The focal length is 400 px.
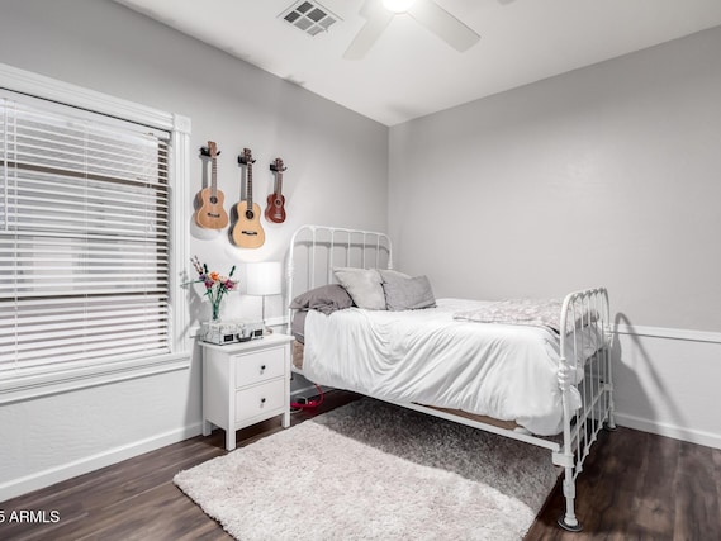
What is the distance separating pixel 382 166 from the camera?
4.21 m

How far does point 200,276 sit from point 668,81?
3387mm

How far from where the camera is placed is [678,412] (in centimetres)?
258

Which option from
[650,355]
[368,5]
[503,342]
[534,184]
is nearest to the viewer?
[503,342]

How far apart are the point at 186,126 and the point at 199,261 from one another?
88 centimetres

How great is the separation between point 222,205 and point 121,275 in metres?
0.76

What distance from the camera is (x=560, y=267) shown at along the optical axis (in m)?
3.10

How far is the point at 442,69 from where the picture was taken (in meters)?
3.05

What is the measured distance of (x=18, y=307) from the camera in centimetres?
206

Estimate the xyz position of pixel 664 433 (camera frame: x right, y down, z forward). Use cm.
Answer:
(204, 110, 261)

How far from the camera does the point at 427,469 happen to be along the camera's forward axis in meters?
2.18

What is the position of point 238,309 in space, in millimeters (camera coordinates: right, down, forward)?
(-879, 286, 2943)

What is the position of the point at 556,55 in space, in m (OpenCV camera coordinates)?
(1.41, -1.54, 2.82)

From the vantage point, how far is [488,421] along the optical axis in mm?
2012

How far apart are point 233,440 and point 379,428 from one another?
3.05 ft

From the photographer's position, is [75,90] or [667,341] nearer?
[75,90]

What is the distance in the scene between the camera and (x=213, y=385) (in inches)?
102

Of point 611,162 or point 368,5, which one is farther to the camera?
point 611,162

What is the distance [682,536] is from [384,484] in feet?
4.24

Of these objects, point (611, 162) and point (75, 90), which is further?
point (611, 162)

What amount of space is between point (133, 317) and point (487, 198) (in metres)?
2.86

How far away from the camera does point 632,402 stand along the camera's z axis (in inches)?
108

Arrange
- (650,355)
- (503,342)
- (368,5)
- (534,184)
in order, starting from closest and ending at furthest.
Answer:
(503,342) < (368,5) < (650,355) < (534,184)
